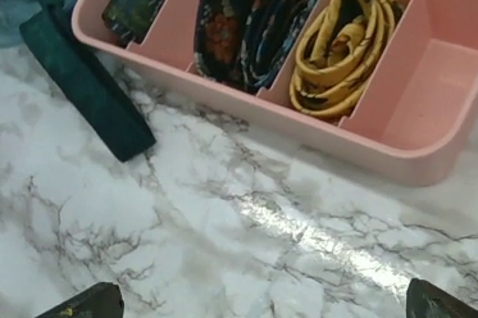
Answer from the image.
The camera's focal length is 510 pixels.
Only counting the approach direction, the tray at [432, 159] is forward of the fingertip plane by 12.5 cm.
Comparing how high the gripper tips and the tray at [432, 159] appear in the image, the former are lower.
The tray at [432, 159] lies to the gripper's right.
